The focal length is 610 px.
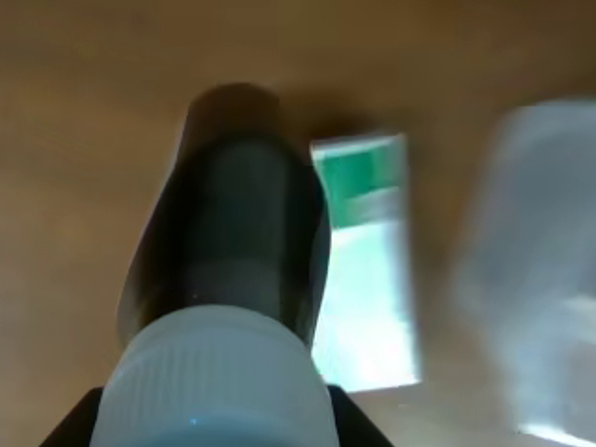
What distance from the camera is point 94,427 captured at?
0.076 metres

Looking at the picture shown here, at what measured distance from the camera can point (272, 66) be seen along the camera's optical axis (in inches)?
11.11

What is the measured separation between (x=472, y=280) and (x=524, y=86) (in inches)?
3.92

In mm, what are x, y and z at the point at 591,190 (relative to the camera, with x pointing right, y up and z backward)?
(146, 17, -323)

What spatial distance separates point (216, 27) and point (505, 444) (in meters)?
0.273

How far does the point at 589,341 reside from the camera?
1.131 feet

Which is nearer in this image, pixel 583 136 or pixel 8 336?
pixel 8 336

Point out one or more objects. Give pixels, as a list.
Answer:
- capped bottle [233, 270]

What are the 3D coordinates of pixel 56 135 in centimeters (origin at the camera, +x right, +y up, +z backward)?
(-11.4, 4.2, -27.3)

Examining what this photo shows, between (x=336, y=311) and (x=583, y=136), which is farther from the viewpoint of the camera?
(x=583, y=136)

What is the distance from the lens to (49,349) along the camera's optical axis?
0.979ft

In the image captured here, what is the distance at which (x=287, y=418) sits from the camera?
7.4 centimetres

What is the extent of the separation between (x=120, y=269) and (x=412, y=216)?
0.487 feet

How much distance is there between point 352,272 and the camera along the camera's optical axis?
0.930 ft

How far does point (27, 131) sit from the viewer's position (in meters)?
0.271

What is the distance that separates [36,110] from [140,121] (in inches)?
1.93

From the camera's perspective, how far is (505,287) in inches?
12.97

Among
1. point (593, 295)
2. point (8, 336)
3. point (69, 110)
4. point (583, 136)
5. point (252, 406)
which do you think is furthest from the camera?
point (593, 295)
